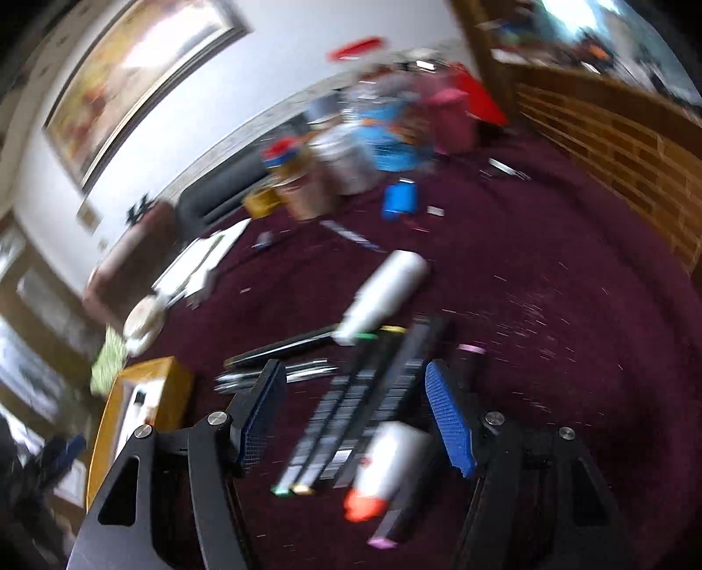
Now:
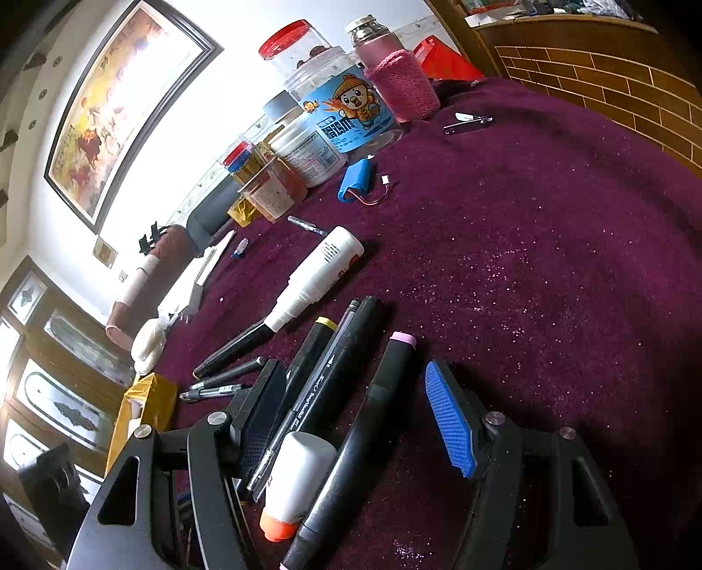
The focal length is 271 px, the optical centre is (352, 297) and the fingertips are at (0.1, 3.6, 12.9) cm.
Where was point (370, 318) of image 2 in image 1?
[442, 333]
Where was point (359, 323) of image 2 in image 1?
[435, 337]
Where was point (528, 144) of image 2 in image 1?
[555, 209]
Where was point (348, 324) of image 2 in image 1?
[424, 336]
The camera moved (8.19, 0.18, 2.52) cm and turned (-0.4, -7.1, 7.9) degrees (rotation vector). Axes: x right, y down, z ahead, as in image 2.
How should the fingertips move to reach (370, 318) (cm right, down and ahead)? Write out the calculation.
In image 1: (442, 333)
Lens distortion: small
Without the rotation = (442, 333) rotated by (0.4, 7.1, -7.9) degrees = (485, 317)
Disparity in x = 485 - 370 = 115 px
Pixels from centre = 485 - 352 = 133 px
Depth = (focal length * move right - pixels from centre * move ahead) / disparity = (271 * 8.19 - 133 * 2.52) / 115 = (2219.49 - 335.16) / 115 = 1884.33 / 115 = 16.4 cm
Right of the camera = (x - centre x) * depth / focal length = (370 - 352) * 16.4 / 271 = 1.1 cm
Down from the camera = (y - centre y) * depth / focal length = (318 - 297) * 16.4 / 271 = 1.3 cm
Offset = (right, down, depth) - fingertips = (1.1, 1.3, 16.4) - (0.1, 3.6, 12.9) = (1.0, -2.3, 3.5) cm
Between the fingers? no
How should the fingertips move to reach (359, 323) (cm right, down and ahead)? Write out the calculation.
In image 1: (435, 337)
Lens distortion: small
Without the rotation = (435, 337) rotated by (0.4, 7.1, -7.9) degrees = (478, 322)
Disparity in x = 478 - 359 = 119 px
Pixels from centre = 478 - 352 = 126 px
Depth = (focal length * move right - pixels from centre * move ahead) / disparity = (271 * 8.19 - 126 * 2.52) / 119 = (2219.49 - 317.52) / 119 = 1901.97 / 119 = 16.0 cm
Right of the camera = (x - centre x) * depth / focal length = (359 - 352) * 16.0 / 271 = 0.4 cm
Down from the camera = (y - centre y) * depth / focal length = (323 - 297) * 16.0 / 271 = 1.5 cm
Offset = (right, down, depth) - fingertips = (0.4, 1.5, 16.0) - (0.1, 3.6, 12.9) = (0.3, -2.1, 3.1) cm
Between the fingers? no
